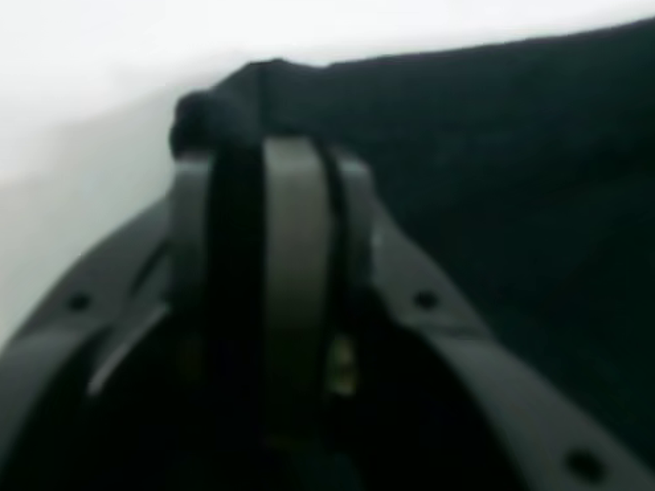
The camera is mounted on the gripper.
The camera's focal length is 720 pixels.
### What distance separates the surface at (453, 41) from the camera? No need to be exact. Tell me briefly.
Roughly 0.13 m.

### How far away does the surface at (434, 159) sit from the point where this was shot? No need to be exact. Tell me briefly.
It's about 0.13 m away.

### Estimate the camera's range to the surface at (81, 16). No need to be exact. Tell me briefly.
I'd say 0.12 m.

